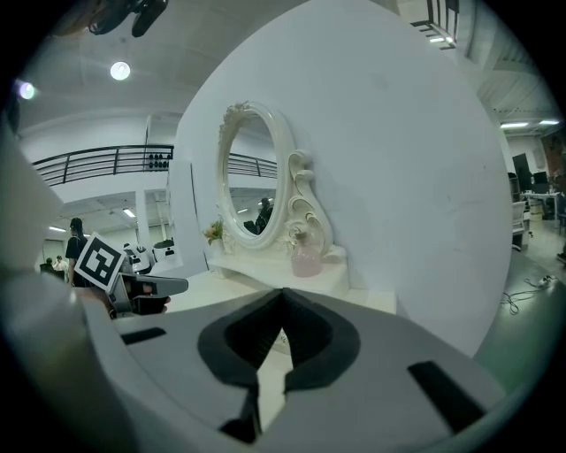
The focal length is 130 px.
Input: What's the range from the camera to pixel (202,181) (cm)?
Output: 103.6 cm
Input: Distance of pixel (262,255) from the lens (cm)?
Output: 54.0 cm
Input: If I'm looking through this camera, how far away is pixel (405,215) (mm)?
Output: 238 mm
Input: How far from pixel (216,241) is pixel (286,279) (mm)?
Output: 677 mm
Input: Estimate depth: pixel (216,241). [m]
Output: 0.821 m
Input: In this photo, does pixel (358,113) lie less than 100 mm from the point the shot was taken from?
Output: no
